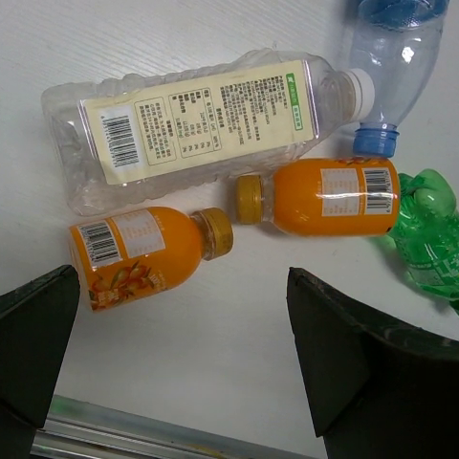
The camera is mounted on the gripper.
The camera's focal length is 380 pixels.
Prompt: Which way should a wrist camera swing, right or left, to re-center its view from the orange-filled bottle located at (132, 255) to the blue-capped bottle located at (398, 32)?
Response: right

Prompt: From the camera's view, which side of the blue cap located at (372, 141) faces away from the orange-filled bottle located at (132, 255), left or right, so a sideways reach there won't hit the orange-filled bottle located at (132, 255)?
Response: right

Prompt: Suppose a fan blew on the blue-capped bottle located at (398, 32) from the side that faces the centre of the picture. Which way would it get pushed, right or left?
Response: right

